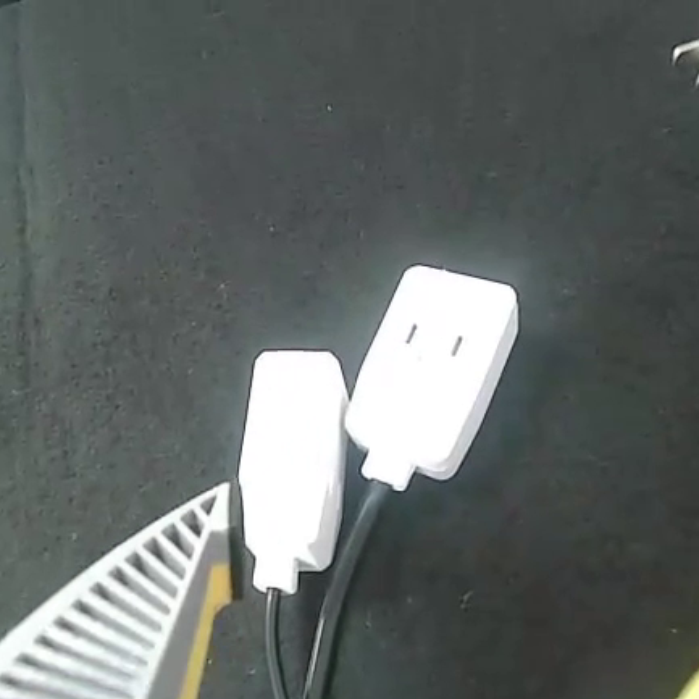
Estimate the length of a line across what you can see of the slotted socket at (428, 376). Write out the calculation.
Actual size ≈ 5.8 cm
Opposite edges: (385, 483), (469, 277)
Apparent size = √((469 - 385)² + (483 - 277)²) = 222 px
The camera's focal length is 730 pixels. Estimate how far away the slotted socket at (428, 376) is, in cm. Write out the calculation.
Depth = focal length · actual size / apparent size = 730 · 5.8 / 222 = 19.1 cm
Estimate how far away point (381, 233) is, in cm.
23.5
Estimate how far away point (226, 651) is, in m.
0.18
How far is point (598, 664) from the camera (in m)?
0.16
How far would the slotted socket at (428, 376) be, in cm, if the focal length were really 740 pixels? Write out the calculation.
Depth = focal length · actual size / apparent size = 740 · 5.8 / 222 = 19.3 cm
